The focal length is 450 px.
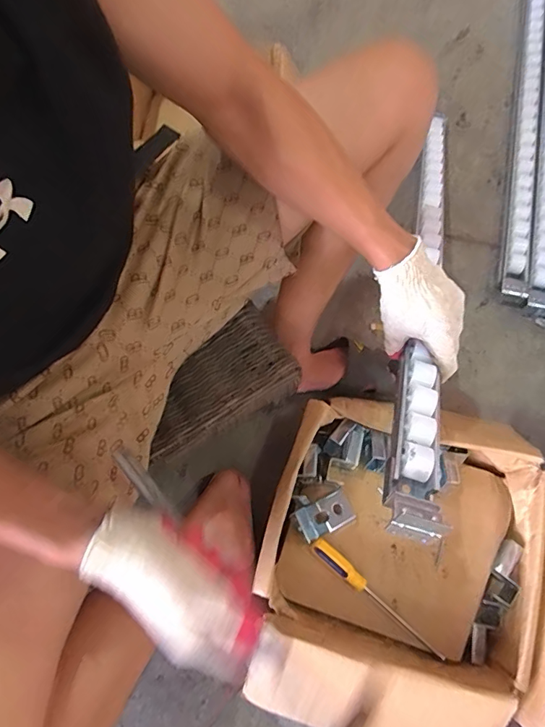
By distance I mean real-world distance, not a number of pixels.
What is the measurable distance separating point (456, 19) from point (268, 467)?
3.997ft

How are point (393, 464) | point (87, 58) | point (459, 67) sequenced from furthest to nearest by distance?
point (459, 67) > point (393, 464) > point (87, 58)

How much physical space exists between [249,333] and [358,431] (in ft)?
0.698

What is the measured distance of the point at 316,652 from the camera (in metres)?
0.588

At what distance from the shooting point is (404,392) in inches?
19.27

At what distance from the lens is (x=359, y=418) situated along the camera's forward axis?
25.27 inches

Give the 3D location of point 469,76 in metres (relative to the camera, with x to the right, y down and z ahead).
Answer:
(0.453, -0.659, 1.032)

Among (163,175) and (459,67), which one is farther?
(459,67)

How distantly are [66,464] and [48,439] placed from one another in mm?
31

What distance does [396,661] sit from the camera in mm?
542

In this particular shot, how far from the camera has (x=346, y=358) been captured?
737mm

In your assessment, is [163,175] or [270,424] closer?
[163,175]

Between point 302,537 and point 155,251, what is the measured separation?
0.431m

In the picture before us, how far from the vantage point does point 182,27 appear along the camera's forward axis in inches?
12.39

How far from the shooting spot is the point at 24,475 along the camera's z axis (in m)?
0.367

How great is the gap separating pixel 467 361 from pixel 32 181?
0.722 metres

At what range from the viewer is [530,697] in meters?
0.534

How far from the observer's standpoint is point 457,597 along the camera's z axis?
0.620 metres

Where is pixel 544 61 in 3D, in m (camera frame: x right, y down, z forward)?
(0.583, -0.648, 0.961)

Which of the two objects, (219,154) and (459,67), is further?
(459,67)

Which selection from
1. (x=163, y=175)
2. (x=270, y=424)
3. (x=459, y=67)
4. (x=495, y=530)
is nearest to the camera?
(x=163, y=175)

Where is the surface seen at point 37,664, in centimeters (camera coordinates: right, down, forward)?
(-18.5, 23.8, 35.5)

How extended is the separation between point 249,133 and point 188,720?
0.739m
